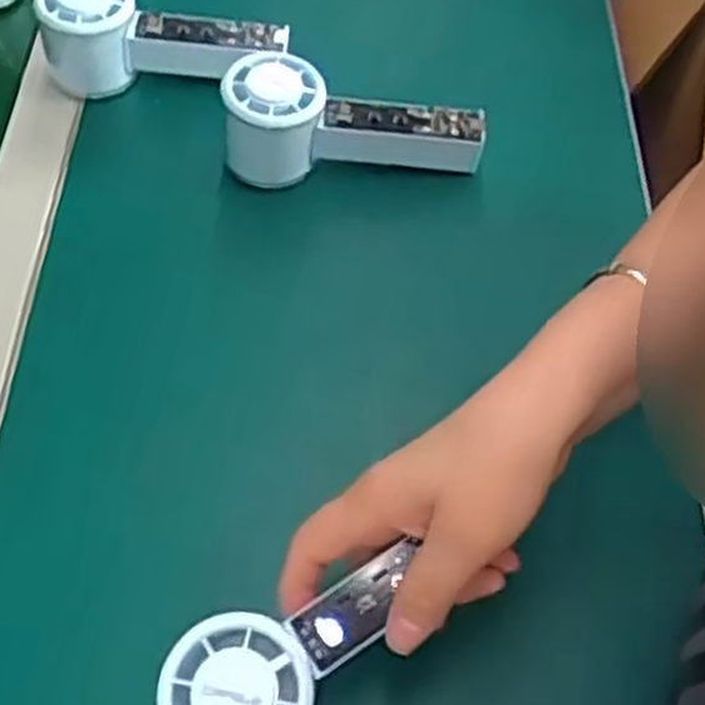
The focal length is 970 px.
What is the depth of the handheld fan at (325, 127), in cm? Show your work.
Opposite edges: (226, 136), (483, 114)
True span ~ 15.3 cm
Span in the image = sqrt((483 - 226)**2 + (136 - 114)**2) = 258 px
Distance = focal length * true span / span in the image = 970 * 15.3 / 258 = 57.5 cm
